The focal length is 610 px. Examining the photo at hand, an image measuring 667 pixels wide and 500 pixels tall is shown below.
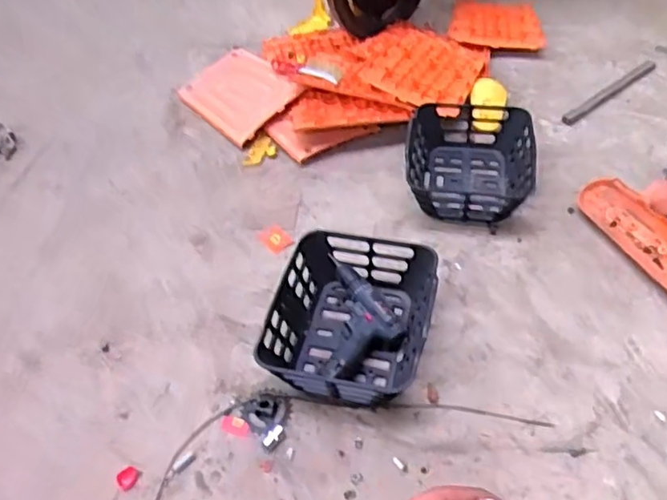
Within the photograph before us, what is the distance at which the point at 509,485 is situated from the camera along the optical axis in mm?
935

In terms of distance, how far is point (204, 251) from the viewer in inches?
53.52

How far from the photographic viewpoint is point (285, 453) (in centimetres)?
97.6

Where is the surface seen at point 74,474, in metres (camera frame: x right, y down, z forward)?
(-0.408, 0.354, 0.962)

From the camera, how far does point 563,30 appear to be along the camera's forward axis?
2.023m

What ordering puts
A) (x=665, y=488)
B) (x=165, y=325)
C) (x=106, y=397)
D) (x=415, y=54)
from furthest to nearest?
1. (x=415, y=54)
2. (x=165, y=325)
3. (x=106, y=397)
4. (x=665, y=488)

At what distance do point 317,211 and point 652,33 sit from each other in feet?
4.539

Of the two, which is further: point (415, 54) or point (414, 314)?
point (415, 54)

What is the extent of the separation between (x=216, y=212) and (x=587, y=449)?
930 millimetres

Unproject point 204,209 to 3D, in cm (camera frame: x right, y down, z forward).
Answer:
(-30.9, -9.7, 145.1)

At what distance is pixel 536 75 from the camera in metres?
1.747

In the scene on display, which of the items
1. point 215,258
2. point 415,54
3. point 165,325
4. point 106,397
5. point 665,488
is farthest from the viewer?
point 415,54

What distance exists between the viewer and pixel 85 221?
143.2 centimetres

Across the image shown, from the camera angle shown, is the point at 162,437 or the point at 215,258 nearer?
the point at 162,437

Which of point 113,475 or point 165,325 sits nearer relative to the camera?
point 113,475

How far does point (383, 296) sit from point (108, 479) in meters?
0.559

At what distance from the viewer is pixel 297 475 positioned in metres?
0.954

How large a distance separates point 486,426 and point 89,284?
2.821ft

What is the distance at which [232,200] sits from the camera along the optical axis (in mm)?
1466

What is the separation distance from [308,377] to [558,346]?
470mm

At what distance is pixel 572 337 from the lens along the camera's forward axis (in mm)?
1122

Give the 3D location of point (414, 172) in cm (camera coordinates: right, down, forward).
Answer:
(18.1, -17.3, 135.4)

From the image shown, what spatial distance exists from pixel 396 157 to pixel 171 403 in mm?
797
